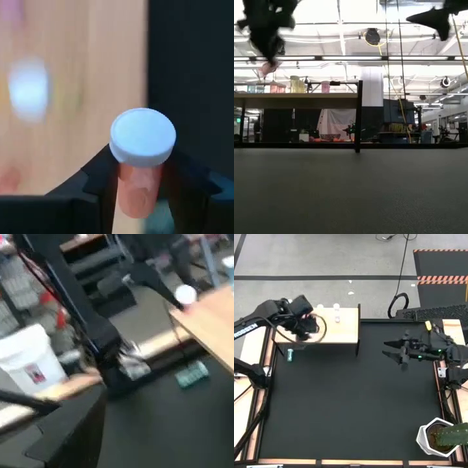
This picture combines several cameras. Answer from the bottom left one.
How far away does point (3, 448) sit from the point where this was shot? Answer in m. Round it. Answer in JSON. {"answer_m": 0.06}
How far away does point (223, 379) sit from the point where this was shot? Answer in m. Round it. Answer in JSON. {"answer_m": 0.59}
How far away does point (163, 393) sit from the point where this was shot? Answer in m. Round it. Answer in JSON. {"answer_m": 0.63}
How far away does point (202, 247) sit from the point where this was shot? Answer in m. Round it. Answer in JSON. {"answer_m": 2.69}
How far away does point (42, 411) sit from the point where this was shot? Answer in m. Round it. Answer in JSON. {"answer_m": 0.70}
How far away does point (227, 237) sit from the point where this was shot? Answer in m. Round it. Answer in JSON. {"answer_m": 4.50}
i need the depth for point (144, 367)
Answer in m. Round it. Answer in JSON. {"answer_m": 0.72}
